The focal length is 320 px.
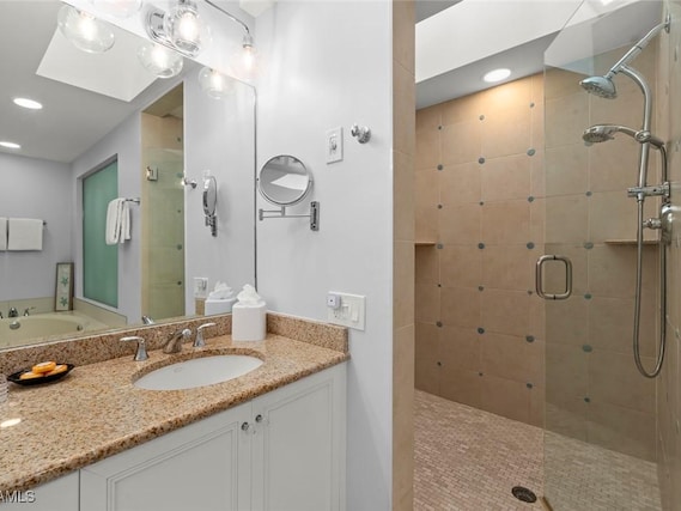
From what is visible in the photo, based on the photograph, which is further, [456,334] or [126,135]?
[456,334]

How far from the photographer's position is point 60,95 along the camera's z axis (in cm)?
113

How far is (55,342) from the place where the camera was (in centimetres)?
106

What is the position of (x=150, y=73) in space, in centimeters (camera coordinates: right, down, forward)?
(-80, -76, 134)

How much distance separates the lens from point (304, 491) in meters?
1.11

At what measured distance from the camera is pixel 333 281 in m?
1.33

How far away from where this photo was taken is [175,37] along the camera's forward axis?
131 cm

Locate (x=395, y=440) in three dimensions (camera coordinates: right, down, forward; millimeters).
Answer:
(202, 685, 1197)

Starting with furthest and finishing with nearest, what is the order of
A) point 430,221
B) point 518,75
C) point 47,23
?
point 430,221 > point 518,75 > point 47,23

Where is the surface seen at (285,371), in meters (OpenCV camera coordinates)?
(-0.19, 0.39, 1.08)

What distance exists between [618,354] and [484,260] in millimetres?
1022

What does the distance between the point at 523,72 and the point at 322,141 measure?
5.50 ft

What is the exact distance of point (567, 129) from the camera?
1.60 metres

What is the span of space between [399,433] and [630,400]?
1.16 meters

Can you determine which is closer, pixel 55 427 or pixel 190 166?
pixel 55 427

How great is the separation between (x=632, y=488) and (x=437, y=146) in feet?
7.62

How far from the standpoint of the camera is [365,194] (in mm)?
1240

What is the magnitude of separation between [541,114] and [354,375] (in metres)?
2.11

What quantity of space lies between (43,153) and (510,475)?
258cm

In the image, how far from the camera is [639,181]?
138 cm

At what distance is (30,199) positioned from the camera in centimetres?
108

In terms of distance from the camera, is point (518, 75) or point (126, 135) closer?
point (126, 135)

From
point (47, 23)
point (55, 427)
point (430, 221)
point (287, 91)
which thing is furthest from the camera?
point (430, 221)
